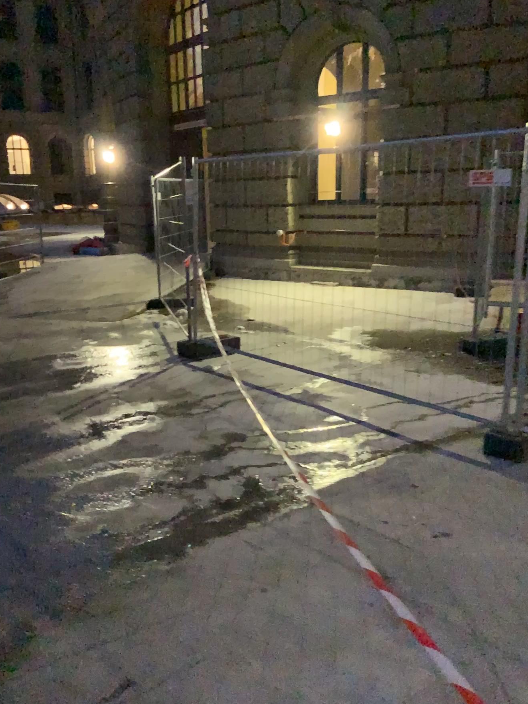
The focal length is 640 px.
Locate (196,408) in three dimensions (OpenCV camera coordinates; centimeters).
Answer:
(-50, 42, 471)

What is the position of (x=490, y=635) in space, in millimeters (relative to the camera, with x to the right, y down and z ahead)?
(805, 1011, 2298)

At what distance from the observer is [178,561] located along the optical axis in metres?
2.78

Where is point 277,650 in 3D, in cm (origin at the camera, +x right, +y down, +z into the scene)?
(5, 103, 222)

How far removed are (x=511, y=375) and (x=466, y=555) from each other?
1450 mm

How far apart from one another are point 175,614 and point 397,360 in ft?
9.27

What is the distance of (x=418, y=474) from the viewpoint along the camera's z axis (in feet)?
12.0

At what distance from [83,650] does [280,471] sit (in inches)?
66.1

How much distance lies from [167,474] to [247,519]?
70 centimetres

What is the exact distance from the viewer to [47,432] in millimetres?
4296

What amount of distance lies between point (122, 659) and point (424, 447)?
7.85 ft

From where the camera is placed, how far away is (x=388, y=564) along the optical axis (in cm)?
275

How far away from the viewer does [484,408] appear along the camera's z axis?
165 inches

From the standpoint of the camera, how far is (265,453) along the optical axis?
3966mm

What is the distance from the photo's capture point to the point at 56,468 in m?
3.73

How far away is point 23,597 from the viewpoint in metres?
2.52

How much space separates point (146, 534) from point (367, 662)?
4.07ft

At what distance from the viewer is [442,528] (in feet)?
10.00
